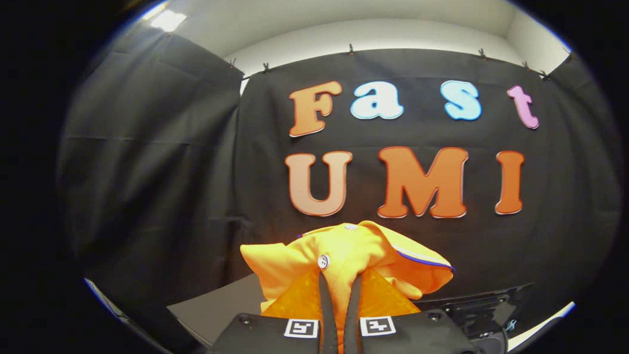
<question>is the camera less than 50 cm away from the point at (450, 72)
(yes/no)</question>
<answer>No</answer>
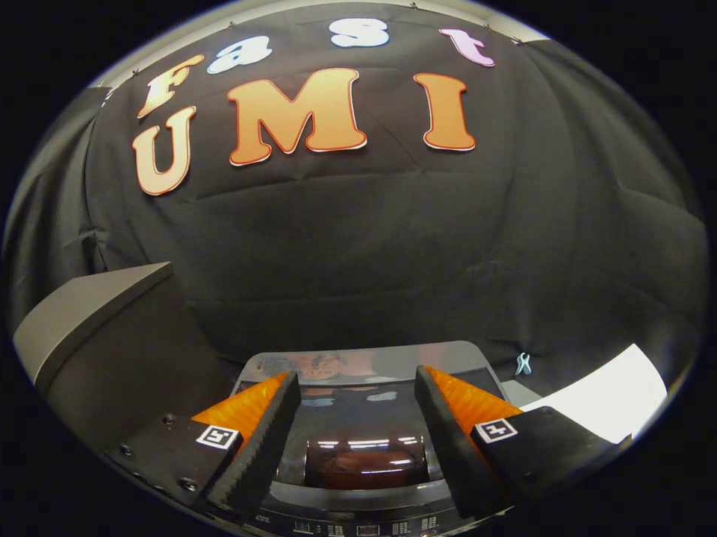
<question>is the camera less than 92 cm away from the point at (345, 96)
(yes/no)</question>
<answer>Yes</answer>
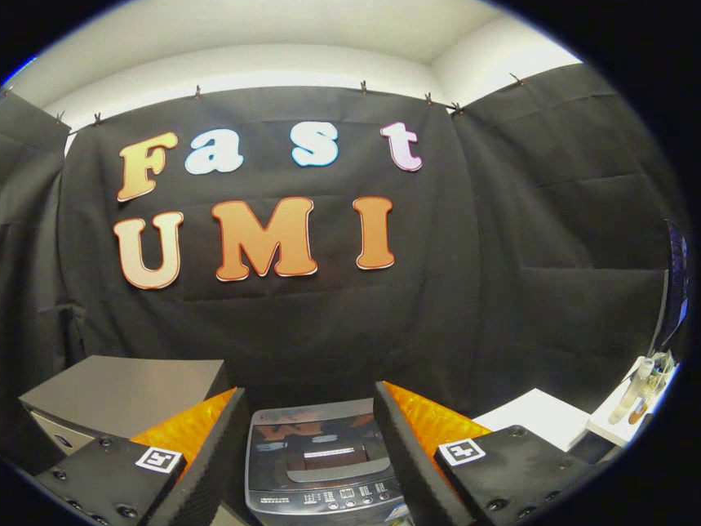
<question>is the camera less than 97 cm away from the grey top-loading washing machine located at (321, 465)
(yes/no)</question>
<answer>Yes</answer>
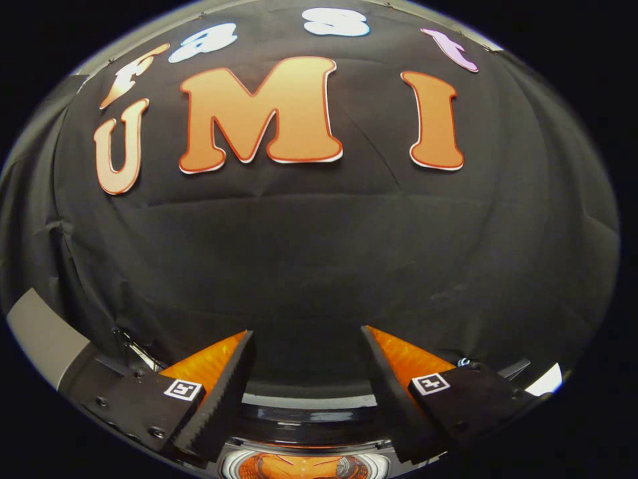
<question>is the camera less than 60 cm away from the point at (335, 122)
(yes/no)</question>
<answer>Yes</answer>
